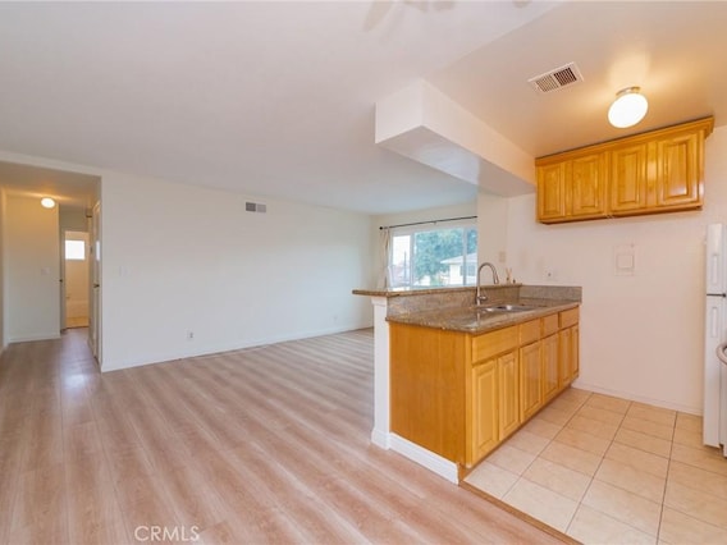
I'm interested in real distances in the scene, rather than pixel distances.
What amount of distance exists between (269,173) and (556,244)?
3.43 meters

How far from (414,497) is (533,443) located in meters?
1.06

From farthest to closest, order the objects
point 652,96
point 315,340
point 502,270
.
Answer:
point 315,340 > point 502,270 > point 652,96

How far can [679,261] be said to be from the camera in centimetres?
282

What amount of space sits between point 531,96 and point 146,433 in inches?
145

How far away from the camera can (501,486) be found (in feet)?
6.06

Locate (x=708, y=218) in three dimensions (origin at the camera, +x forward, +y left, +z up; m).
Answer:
(2.69, -2.87, 0.45)

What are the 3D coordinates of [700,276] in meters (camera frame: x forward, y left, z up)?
(2.72, -2.84, -0.04)

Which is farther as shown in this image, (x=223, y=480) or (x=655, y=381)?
(x=655, y=381)

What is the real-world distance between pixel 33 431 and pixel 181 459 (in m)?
1.35

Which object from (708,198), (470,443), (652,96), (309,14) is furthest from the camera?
(708,198)

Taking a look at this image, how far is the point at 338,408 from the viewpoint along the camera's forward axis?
9.59ft

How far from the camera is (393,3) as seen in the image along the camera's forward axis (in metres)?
1.47

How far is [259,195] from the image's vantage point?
530cm

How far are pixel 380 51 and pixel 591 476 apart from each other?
2.72 m

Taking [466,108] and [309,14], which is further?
[466,108]

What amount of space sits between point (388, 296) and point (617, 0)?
6.01 ft

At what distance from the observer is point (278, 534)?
154 cm

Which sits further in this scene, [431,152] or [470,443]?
[431,152]

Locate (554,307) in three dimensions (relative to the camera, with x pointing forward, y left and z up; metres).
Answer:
(2.79, -1.64, -0.30)

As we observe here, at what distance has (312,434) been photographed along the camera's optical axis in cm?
247

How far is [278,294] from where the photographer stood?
5689 mm

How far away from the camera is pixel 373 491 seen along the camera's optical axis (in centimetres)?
182
